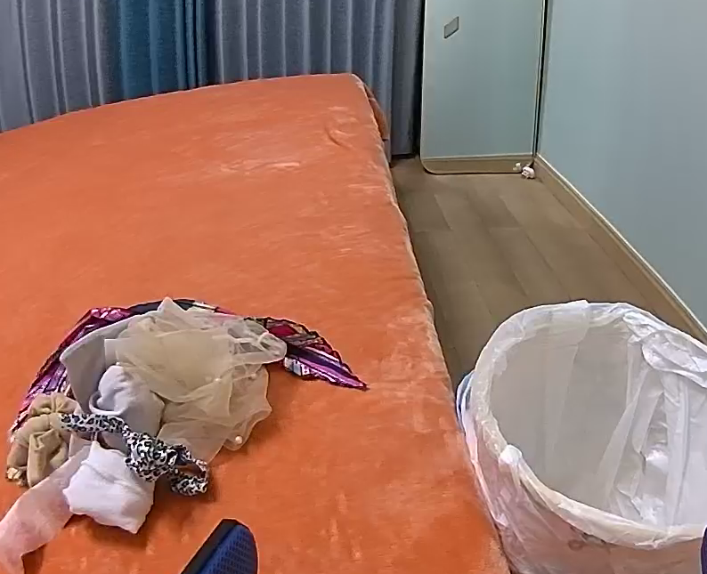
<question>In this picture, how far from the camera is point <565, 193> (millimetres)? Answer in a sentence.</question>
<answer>Seen from the camera, point <565, 193> lies at a depth of 1916 millimetres.</answer>
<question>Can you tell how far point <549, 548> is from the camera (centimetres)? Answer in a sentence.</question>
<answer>From the viewpoint of this photo, point <549, 548> is 32.0 centimetres away.</answer>
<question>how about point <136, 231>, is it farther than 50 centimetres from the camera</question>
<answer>yes</answer>
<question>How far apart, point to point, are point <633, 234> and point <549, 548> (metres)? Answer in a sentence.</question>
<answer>Point <633, 234> and point <549, 548> are 1.413 metres apart.</answer>
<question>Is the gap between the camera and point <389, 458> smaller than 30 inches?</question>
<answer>yes</answer>
